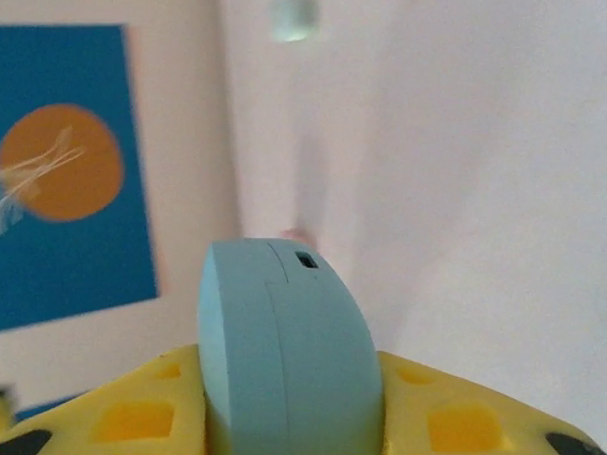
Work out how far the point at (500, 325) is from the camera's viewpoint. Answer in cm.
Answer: 31.4
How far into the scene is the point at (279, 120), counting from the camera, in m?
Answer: 0.558
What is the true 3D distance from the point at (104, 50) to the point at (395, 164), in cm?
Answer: 49.2
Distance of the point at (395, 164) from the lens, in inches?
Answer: 15.0
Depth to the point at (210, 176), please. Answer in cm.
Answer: 76.5
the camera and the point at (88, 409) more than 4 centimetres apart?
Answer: yep
